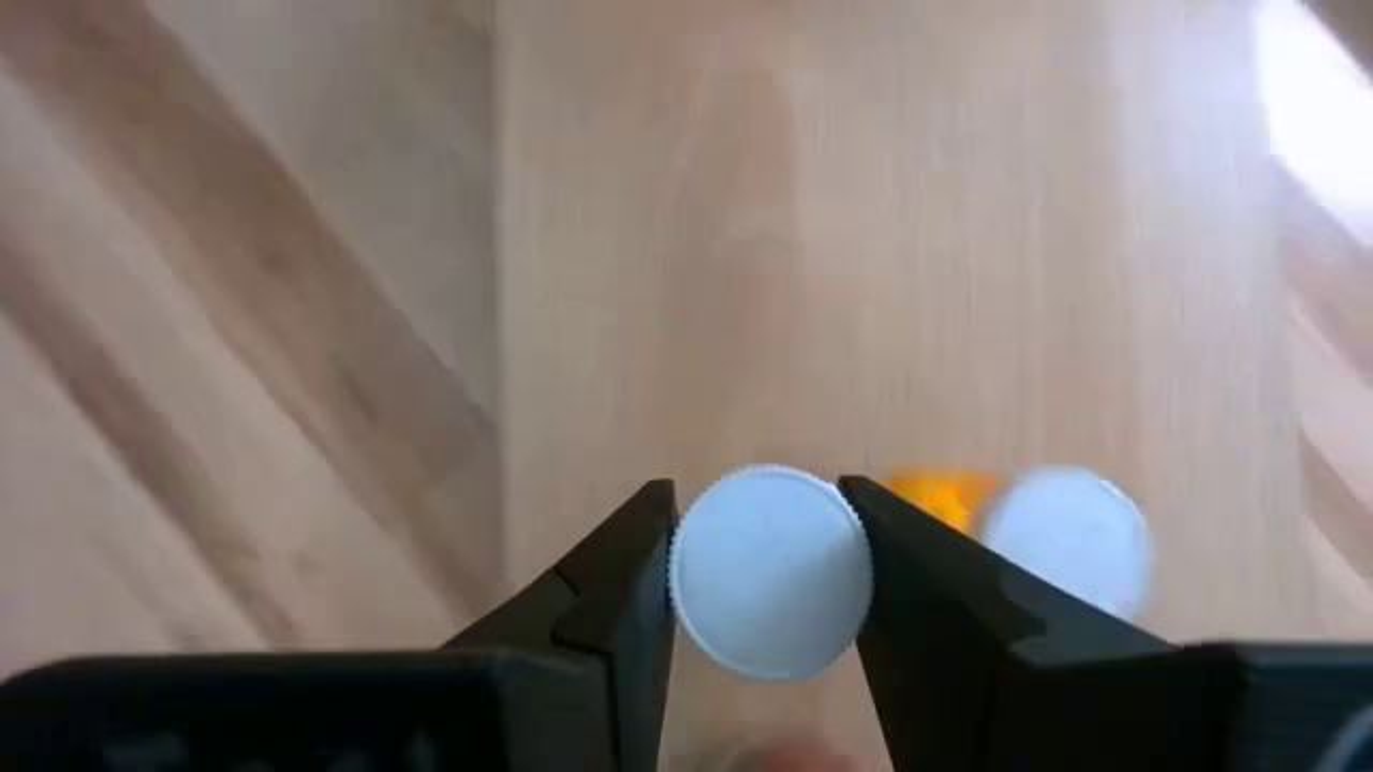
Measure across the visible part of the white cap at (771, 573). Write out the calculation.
Real size ≈ 2.6 cm
Edges: (771, 466), (771, 678)
Size in pixels = 678 - 466 = 212 px
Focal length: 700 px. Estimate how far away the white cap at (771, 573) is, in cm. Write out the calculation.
Depth = focal length * real size / size in pixels = 700 * 2.6 / 212 = 8.6 cm
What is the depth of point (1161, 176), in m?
0.173
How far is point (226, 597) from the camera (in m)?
0.195
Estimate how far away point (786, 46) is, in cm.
17.1
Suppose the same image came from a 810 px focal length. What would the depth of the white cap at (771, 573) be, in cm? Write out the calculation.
Depth = focal length * real size / size in pixels = 810 * 2.6 / 212 = 9.9 cm
